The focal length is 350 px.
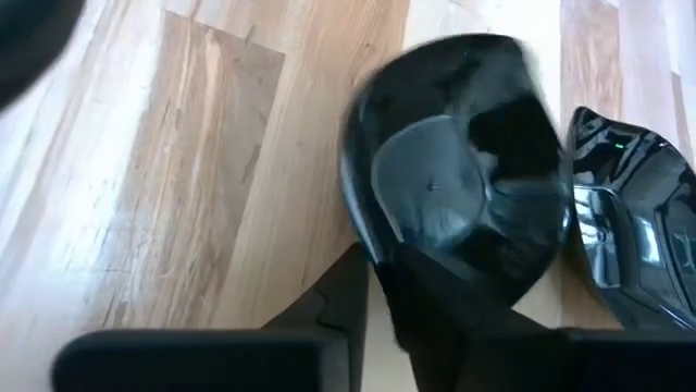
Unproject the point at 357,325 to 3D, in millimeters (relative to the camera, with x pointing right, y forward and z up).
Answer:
(1, 70, -25)

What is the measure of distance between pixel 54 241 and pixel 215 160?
0.143 feet

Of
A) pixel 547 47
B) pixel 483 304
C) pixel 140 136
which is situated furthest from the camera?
pixel 547 47

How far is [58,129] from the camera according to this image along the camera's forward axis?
92mm

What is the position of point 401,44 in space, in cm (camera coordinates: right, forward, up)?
(2.0, 14.0, 6.2)

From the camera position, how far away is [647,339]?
0.113ft

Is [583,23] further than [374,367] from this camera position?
Yes

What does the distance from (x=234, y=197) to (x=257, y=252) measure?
0.057 feet

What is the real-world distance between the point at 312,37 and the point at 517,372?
12.0 cm

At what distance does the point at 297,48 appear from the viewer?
0.122m

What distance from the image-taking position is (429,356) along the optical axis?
0.239 ft

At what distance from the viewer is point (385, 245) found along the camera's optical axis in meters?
0.096

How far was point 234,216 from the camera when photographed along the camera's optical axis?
0.102 m

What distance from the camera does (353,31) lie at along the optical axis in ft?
0.435

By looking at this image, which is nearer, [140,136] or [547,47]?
[140,136]

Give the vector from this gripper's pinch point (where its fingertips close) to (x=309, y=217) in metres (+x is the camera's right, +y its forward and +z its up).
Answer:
(-0.023, 0.001, 0.013)

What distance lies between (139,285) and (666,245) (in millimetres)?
172

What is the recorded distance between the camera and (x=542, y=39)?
0.171m

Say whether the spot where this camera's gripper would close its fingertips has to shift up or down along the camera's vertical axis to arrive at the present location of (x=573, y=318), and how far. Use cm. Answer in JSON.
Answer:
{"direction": "down", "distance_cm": 2.8}

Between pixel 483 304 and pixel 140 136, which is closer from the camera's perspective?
pixel 483 304

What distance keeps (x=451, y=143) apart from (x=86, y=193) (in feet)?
0.340

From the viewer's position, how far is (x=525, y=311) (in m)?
0.131

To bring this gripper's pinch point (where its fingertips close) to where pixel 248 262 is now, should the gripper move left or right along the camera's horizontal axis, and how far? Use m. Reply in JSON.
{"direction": "left", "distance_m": 0.039}

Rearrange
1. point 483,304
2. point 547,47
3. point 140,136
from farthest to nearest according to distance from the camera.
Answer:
point 547,47
point 140,136
point 483,304

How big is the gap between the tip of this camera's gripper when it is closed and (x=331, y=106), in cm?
5.5

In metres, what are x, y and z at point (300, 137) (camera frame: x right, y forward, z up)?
(-0.016, 0.115, 0.020)
